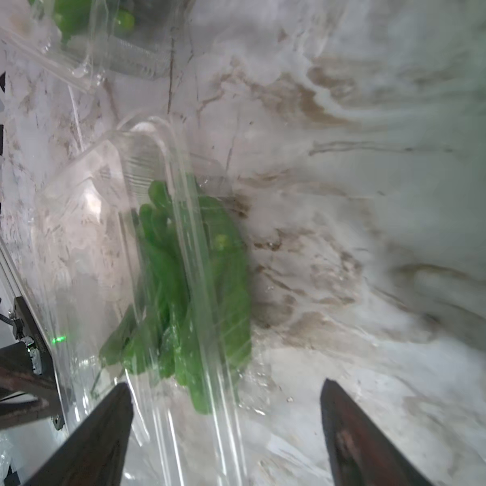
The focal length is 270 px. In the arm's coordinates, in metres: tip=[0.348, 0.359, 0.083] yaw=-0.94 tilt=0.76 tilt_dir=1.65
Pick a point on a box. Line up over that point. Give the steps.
Box: pixel (87, 218)
Going straight down, the gripper lands at: (302, 336)
Offset right in the picture ≈ -0.229 m
Offset up in the picture ≈ 0.053 m
Picture right, in the arm's axes = (cos(yaw), sin(yaw)) = (cos(-0.94), sin(-0.94)) = (0.590, -0.808)
Picture up, in the arm's axes = (-sin(yaw), cos(yaw)) = (0.808, 0.590)
Move = offset right × picture right + offset up × picture up = -0.229 × (0.590, -0.808) + 0.053 × (0.808, 0.590) = (-0.092, 0.216) m
Target = tip + move = (0.348, 0.359) + (-0.092, 0.216) = (0.256, 0.575) m
Length of the move = √((-0.092)² + 0.216²) = 0.235 m
Lined up to begin with (within 0.02 m)? 0.235 ≥ 0.02, so no
